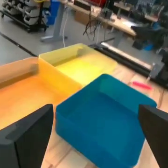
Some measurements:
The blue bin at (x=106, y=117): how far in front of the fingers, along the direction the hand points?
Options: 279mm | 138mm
279mm
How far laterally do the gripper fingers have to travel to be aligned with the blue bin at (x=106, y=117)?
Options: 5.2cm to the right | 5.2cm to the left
5.2cm to the right
